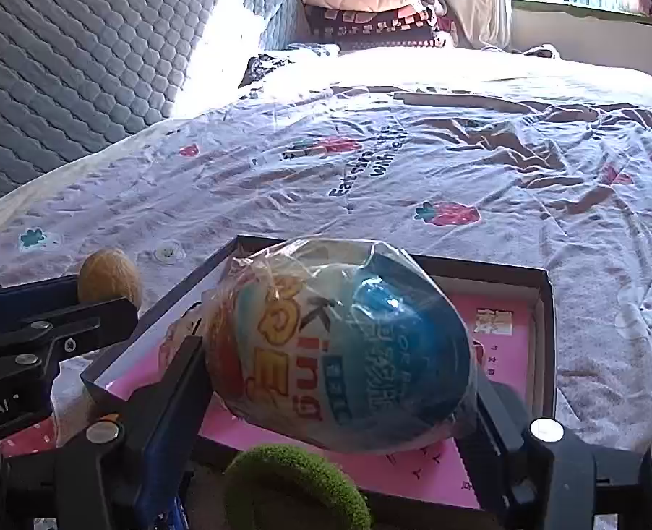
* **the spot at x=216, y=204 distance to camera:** 56 centimeters.
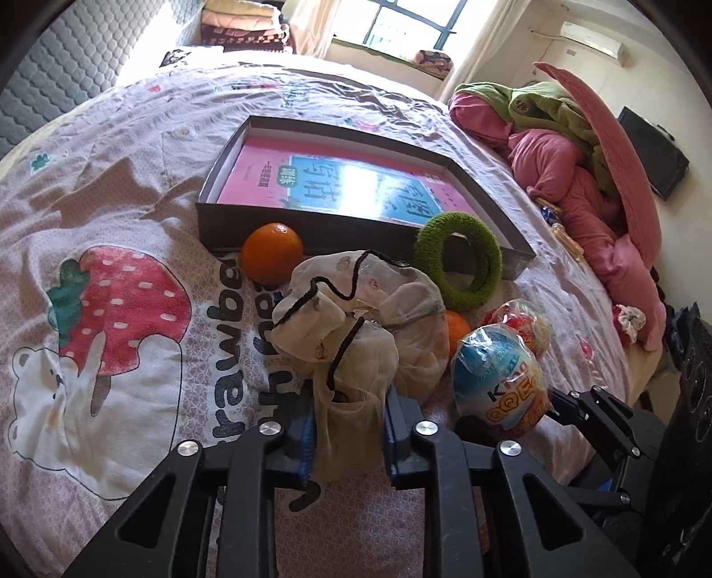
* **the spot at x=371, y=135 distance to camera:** 33 centimeters.
